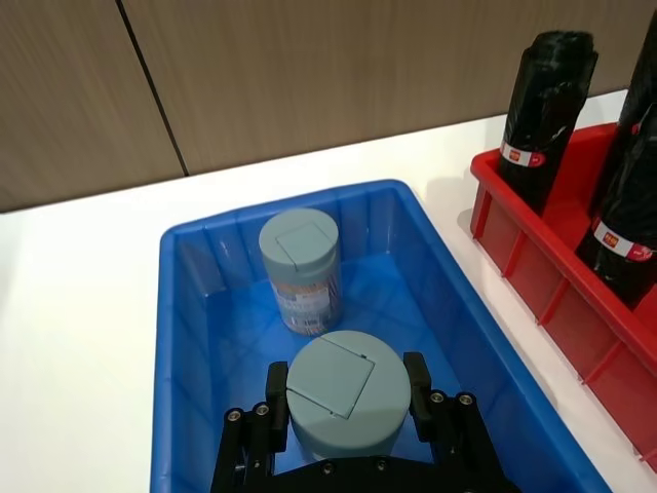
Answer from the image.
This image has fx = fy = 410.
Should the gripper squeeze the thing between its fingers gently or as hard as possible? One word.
Gently

how far away is pixel (611, 15) from the camera in this shot
Roughly is fine. Reply in plain English.
From the lens, pixel (611, 15) is about 44 centimeters away.

Is the point @ (340, 410) set back farther from the camera than the blue box @ (185, 338)?
nope

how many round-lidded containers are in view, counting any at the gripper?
two

If I drew a straight line from pixel (611, 15) to the point @ (340, 410), how long would it be? Roughly is fine. Reply in plain English.
The 3D distance between pixel (611, 15) and the point @ (340, 410) comes to 52 centimeters.

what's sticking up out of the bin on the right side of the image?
black plastic-wrapped rolls

